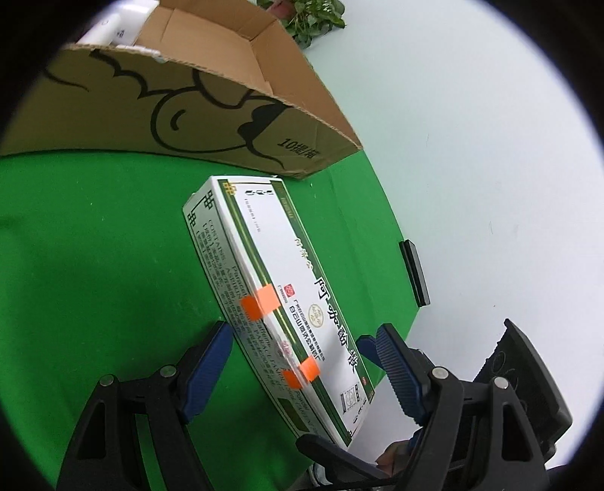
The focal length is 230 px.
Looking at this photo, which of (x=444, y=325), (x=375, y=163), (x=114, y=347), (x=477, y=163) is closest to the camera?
(x=114, y=347)

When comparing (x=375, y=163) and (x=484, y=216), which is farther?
(x=375, y=163)

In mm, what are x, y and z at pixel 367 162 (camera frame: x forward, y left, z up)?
(572, -170, 266)

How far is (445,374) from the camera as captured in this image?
6.8cm

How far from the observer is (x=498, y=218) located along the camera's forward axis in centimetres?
42.4

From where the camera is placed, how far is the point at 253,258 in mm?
104

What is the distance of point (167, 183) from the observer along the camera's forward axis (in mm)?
114

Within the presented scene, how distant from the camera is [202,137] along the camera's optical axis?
0.353ft

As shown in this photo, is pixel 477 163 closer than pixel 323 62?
Yes

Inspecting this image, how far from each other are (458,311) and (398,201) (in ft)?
1.118

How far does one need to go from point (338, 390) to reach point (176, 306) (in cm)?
10.0

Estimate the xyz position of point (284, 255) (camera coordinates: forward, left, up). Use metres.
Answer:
(0.121, 0.011, 0.003)

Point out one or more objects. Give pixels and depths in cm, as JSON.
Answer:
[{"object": "medicine box", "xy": [279, 302], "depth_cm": 10.9}]

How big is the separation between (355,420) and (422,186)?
0.587 meters

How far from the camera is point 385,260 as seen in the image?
1.243 feet

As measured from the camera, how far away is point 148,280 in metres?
0.093

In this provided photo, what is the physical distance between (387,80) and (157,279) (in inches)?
31.48

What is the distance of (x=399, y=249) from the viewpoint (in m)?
0.497
